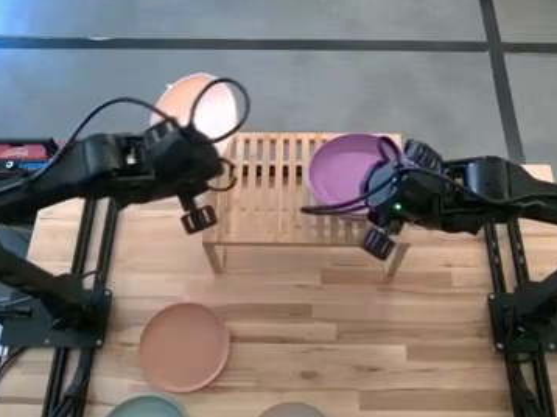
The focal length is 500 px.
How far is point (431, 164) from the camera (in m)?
0.738
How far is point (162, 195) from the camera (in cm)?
70.0
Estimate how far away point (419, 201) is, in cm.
60.5
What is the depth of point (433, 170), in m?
0.742
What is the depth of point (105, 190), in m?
0.624
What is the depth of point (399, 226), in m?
0.753
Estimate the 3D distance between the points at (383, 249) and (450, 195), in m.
0.162
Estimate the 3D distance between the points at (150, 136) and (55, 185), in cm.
19.6
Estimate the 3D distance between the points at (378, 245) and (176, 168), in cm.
30.7
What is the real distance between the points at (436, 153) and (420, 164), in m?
0.031
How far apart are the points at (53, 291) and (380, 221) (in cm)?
57.3
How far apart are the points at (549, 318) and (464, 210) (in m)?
0.440
